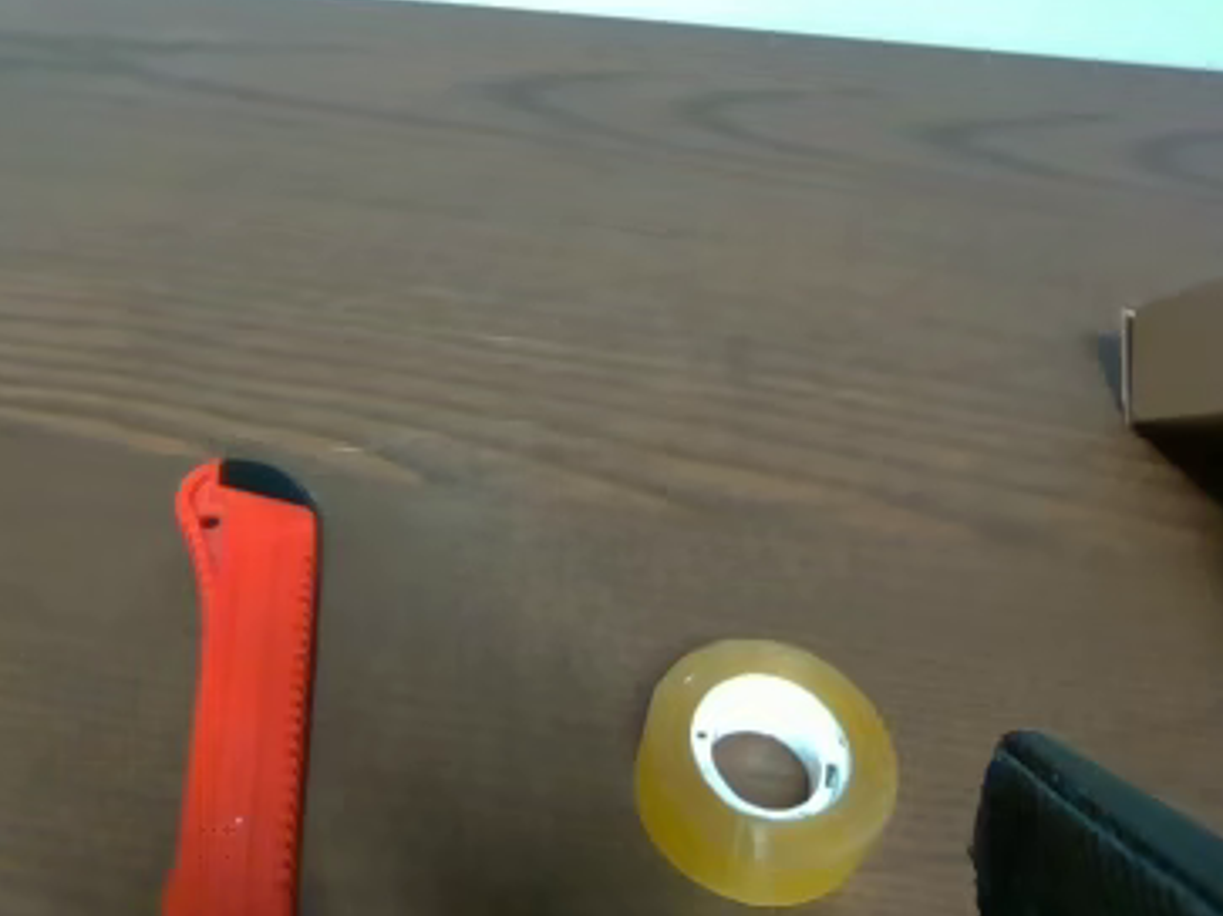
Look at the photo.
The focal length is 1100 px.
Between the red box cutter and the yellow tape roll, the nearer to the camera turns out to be the yellow tape roll.
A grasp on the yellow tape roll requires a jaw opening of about 5.2 cm.
